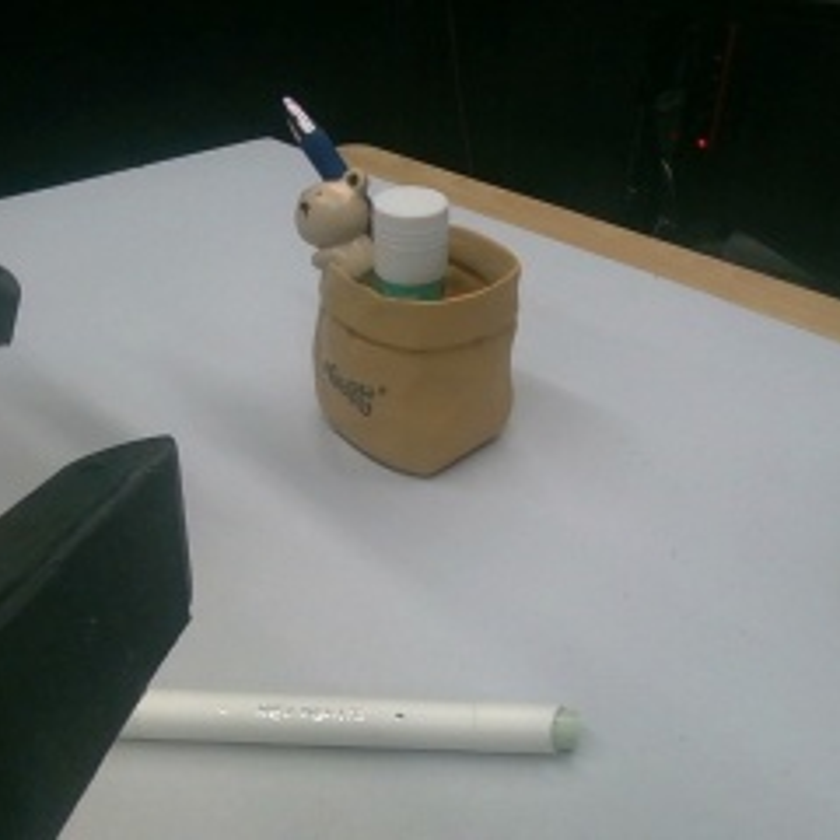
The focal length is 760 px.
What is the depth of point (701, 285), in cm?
49.0
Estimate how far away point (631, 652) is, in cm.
23.5
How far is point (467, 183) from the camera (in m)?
0.643
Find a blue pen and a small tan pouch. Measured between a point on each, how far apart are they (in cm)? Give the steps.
Blue pen: pixel (309, 134), depth ≈ 28.8 cm
Small tan pouch: pixel (411, 358), depth ≈ 27.0 cm
Offset across the image ≈ 9.5 cm
Depth offset = 28.8 - 27.0 = 1.8 cm
Straight-line distance = √(offset across the image² + depth offset²) = √(9.5² + 1.8²) = 9.7 cm
